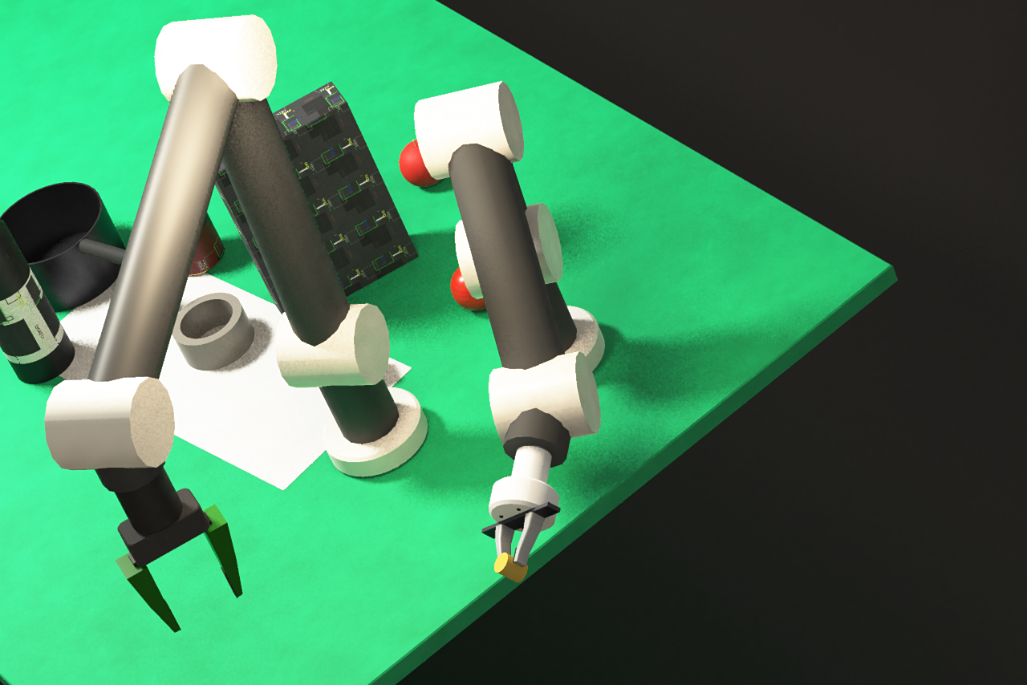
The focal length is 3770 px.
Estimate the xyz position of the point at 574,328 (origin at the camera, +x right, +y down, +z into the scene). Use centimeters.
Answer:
(7.8, -1.8, 481.8)

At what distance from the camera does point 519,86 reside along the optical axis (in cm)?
530.4

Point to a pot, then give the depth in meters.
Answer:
(66, 242), 5.378 meters

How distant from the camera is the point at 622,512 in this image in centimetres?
564.8

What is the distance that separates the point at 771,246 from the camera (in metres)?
4.875

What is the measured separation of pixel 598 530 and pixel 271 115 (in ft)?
4.267

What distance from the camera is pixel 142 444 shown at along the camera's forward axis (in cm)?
419.8

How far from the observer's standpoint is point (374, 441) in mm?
4796

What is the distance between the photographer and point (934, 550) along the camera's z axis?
5.379m

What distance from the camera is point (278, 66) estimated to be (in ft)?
18.147

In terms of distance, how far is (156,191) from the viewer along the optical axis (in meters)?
4.359

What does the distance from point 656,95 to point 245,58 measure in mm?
1995

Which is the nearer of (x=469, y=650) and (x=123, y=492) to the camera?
(x=123, y=492)

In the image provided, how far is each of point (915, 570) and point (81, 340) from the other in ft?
4.013

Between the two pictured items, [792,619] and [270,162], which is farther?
[792,619]

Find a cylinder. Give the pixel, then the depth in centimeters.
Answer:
(509, 568), 441.8 centimeters

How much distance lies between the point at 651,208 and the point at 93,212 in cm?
84.7

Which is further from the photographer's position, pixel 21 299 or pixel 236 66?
pixel 21 299

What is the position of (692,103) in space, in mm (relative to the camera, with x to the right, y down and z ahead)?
(300, -399, 6310)
